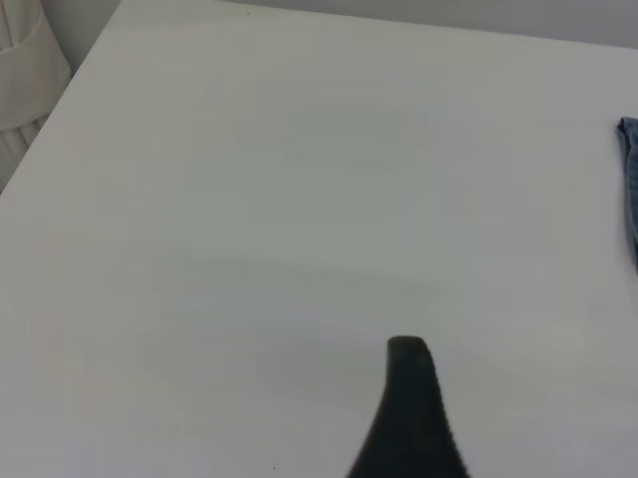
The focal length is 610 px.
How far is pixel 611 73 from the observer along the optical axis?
0.668 m

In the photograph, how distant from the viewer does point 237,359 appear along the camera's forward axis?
1.520 ft

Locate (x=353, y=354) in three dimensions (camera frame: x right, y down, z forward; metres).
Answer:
(0.021, 0.083, 0.469)

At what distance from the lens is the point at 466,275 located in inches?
20.21

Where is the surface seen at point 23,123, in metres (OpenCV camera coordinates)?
(-0.389, -0.158, 0.794)

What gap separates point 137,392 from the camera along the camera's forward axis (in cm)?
44.7

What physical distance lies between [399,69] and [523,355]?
1.142 feet

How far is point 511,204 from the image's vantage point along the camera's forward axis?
559 millimetres

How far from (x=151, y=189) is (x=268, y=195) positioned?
10.8 cm

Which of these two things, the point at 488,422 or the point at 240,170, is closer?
the point at 488,422

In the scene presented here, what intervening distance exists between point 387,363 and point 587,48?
461 mm

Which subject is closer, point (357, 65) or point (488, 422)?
point (488, 422)

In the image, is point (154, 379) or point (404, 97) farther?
point (404, 97)

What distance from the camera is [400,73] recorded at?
66.6 cm

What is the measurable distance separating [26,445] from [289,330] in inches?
7.83

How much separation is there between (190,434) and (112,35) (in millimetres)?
481

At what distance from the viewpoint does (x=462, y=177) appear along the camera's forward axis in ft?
1.894

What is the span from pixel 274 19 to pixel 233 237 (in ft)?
1.051

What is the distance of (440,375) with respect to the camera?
461 millimetres

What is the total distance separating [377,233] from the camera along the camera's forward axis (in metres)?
0.538

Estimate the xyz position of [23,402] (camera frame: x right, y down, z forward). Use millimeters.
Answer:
(-216, 112, 441)
